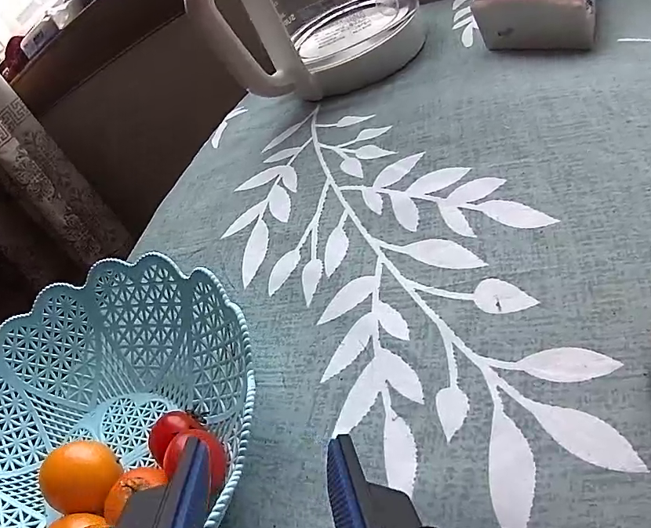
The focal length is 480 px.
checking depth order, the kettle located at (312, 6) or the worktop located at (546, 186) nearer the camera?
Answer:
worktop
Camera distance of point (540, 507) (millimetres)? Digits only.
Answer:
137
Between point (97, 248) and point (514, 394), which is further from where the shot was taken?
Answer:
point (97, 248)
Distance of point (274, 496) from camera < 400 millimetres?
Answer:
Yes.
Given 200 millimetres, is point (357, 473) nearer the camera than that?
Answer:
Yes.
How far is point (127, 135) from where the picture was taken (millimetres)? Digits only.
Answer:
872
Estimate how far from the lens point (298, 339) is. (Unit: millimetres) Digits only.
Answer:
241
